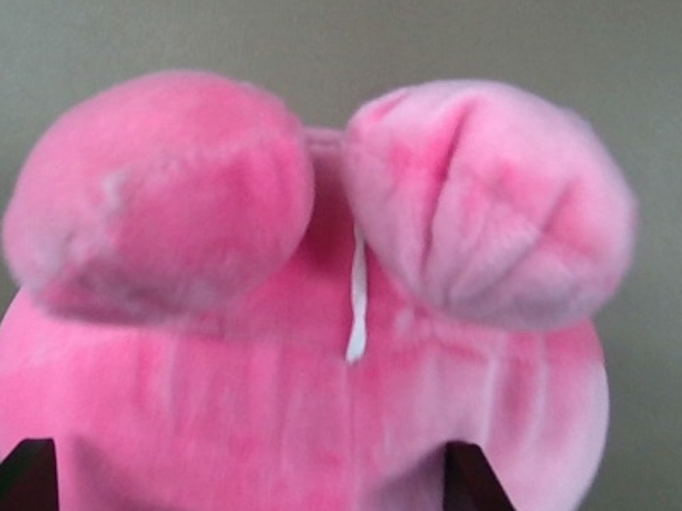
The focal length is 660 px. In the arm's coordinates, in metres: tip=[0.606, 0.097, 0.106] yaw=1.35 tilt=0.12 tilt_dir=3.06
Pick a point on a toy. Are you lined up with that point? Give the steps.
Toy: at (265, 311)
Spot straight below the gripper: (258, 460)
Offset right in the picture ≈ 0.003 m
Offset up in the picture ≈ 0.040 m
Picture right, in the arm's axes = (cos(yaw), sin(yaw)) = (cos(1.35), sin(1.35)) = (0.219, 0.976)
Picture up, in the arm's axes = (-sin(yaw), cos(yaw)) = (-0.976, 0.219)
Move = offset right * picture right + offset up * picture up = 0.003 * (0.219, 0.976) + 0.040 * (-0.976, 0.219) = (-0.038, 0.012) m
Target = tip + move = (0.606, 0.097) + (-0.038, 0.012) = (0.568, 0.109) m
Length of the move = sqrt((-0.038)^2 + 0.012^2) = 0.040 m
Lined up (within 0.02 m)? 0.040 >= 0.02, so no
